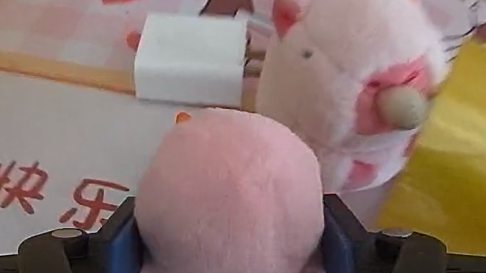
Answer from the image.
Suppose you list the objects from nearest to farthest relative to the camera. Is the white block at x=190, y=58 listed later than the round pink plush toy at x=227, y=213?
[1] no
[2] yes
2
If objects in the photo were listed from top to bottom, which of the round pink plush toy or the white block at x=190, y=58 would come earlier?
[1] the white block
[2] the round pink plush toy
1
